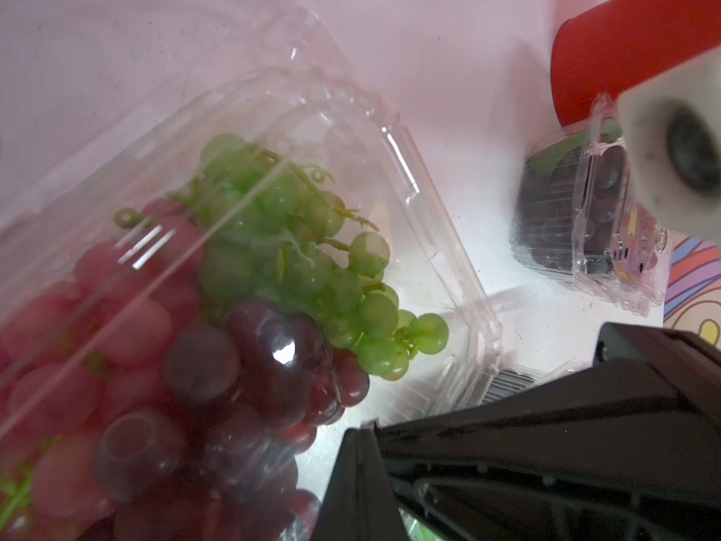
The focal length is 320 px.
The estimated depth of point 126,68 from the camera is 12 cm.
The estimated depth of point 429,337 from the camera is 15 cm.
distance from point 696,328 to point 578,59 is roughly 58 cm
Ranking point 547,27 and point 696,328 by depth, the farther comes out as point 696,328.
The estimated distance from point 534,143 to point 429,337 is 23 cm.
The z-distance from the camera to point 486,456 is 9 cm.
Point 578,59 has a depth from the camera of 28 cm.
